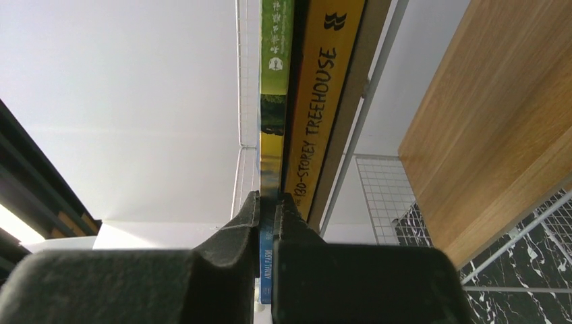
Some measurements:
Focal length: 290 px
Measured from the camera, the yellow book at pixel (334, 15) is 108 millimetres away.
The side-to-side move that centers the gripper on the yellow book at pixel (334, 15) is 26 millimetres right.
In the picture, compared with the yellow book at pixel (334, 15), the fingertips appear lower.
